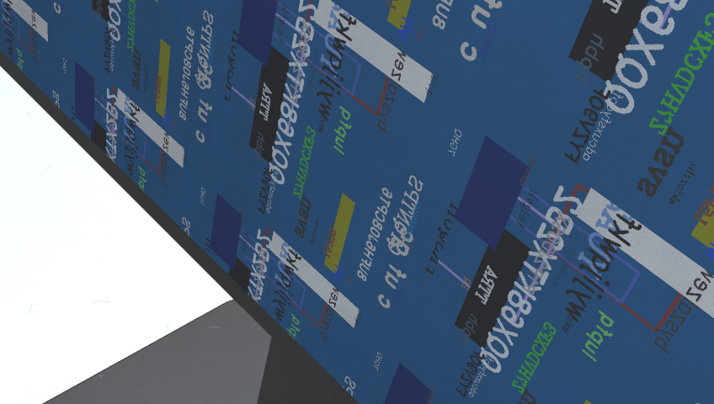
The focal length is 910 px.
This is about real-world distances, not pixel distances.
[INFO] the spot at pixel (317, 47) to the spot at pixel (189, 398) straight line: 9.6 inches
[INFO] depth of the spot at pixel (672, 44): 7.5 inches
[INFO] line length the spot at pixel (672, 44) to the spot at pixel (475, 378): 5.0 inches
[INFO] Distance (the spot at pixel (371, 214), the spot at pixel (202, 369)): 8.6 inches
